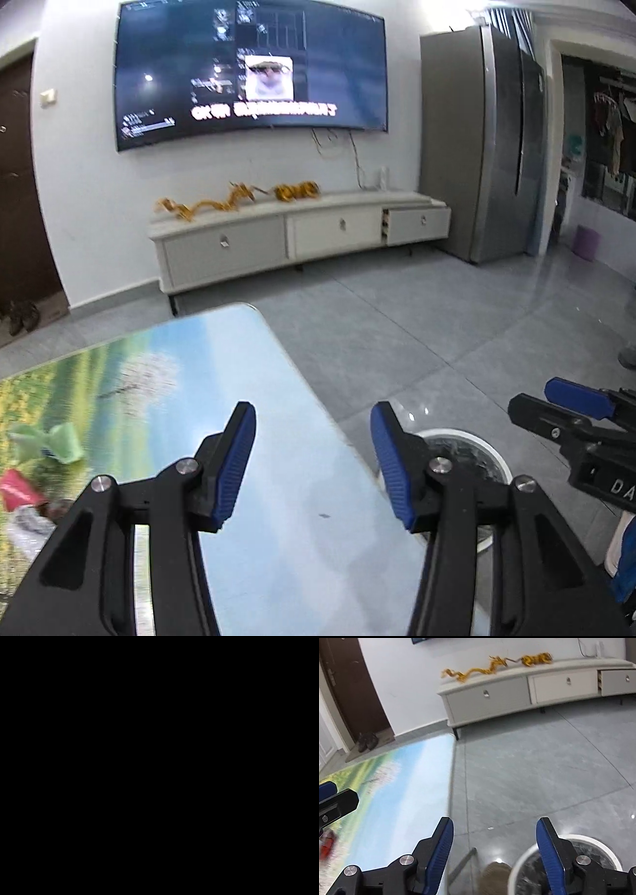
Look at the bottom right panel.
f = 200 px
Input: Find which of the round white trash bin seen at (531, 894) and point (598, 683) lies farther from the camera. Answer in a sentence.
Output: Comparing point (598, 683) and the round white trash bin seen at (531, 894), the more distant object is point (598, 683).
Input: Between point (564, 780) and point (528, 653), which is nearer the lens? Answer in a sentence.
Output: For point (528, 653) versus point (564, 780), closer to the camera is point (564, 780).
Input: What is the direct line distance between point (623, 856) and the round white trash bin seen at (531, 894)? No need to be exact. Answer in a sentence.
Output: The segment joining point (623, 856) and the round white trash bin seen at (531, 894) has a length of 44 centimeters.
Input: From this vantage point, how far off is point (623, 856)? No need to be exact. Answer in a sentence.
Output: As far as I can tell, point (623, 856) is 50 centimeters from the camera.
